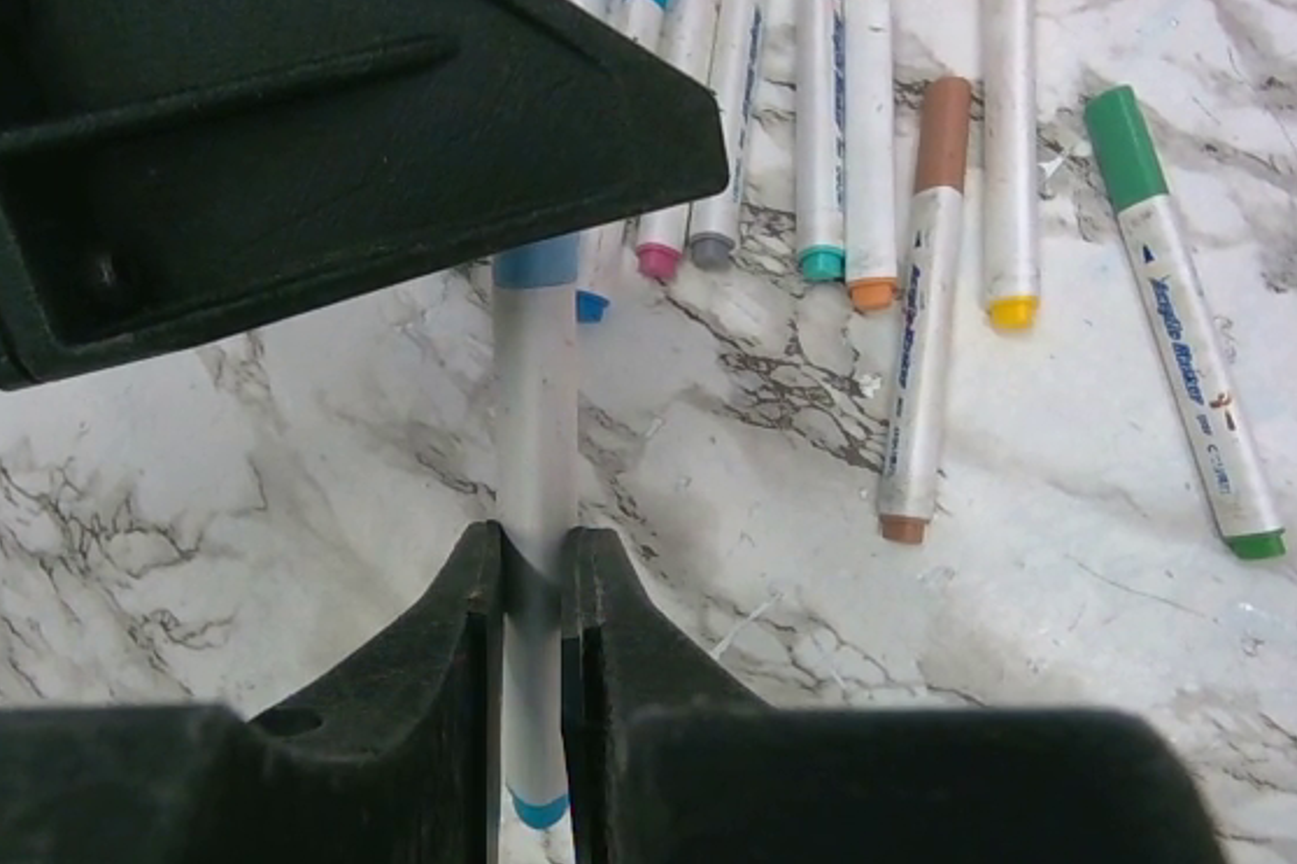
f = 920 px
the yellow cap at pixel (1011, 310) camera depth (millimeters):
234
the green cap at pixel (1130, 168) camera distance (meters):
0.23
